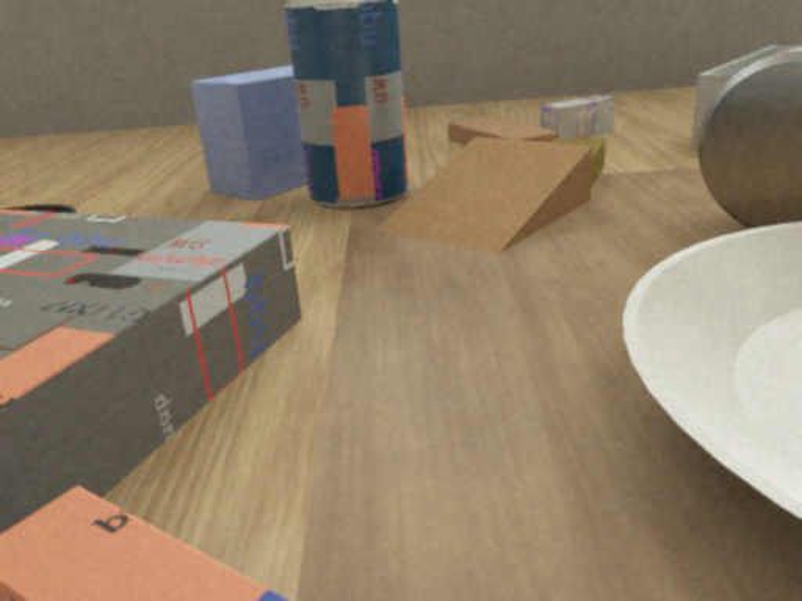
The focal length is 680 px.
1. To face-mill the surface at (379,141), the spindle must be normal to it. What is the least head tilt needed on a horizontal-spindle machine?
0°.
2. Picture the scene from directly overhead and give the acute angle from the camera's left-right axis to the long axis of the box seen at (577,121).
31°.
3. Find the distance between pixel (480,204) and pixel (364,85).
96 mm.
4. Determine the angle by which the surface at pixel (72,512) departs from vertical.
90°.
